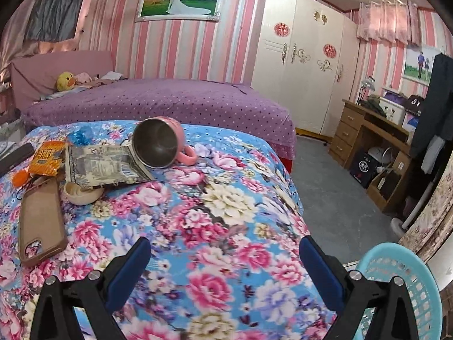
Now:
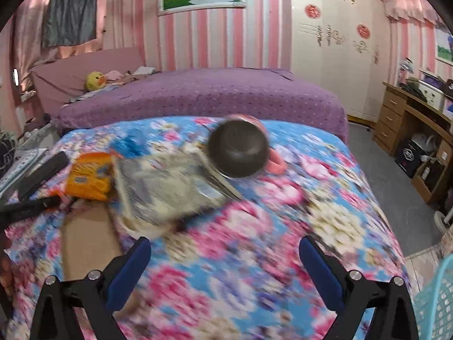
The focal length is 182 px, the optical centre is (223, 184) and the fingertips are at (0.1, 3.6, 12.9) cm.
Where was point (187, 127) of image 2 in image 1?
[129, 128]
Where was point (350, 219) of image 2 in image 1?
[244, 198]
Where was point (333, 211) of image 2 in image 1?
[227, 191]
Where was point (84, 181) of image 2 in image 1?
[44, 162]
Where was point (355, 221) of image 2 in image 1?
[248, 200]
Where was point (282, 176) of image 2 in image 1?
[192, 166]
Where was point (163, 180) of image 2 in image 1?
[97, 162]
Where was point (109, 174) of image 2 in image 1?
[62, 156]
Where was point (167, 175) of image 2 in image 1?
[101, 159]
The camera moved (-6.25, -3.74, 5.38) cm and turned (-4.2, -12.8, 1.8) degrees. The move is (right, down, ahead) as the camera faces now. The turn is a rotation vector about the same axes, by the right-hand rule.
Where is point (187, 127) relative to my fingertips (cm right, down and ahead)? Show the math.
Same point in image 1: (129, 128)
Lens distortion: too large to triangulate
Depth ≈ 32.2 cm
Right of the camera ≈ -6.7 cm
Down from the camera ≈ -10.5 cm
Offset = (right, down, depth) - fingertips = (-6.7, -10.5, 32.2) - (0.1, 3.6, 12.9) = (-6.8, -14.1, 19.3) cm
Would closing now pinch that exact spot? no
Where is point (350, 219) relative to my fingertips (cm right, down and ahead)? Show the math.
Same point in image 1: (244, 198)
Lens distortion: too large to triangulate
Depth ≈ 16.0 cm
Right of the camera ≈ 13.8 cm
Down from the camera ≈ 3.8 cm
Offset = (right, down, depth) - fingertips = (13.8, 3.8, 16.0) - (0.1, 3.6, 12.9) = (13.7, 0.2, 3.1) cm
Would closing now pinch that exact spot? no
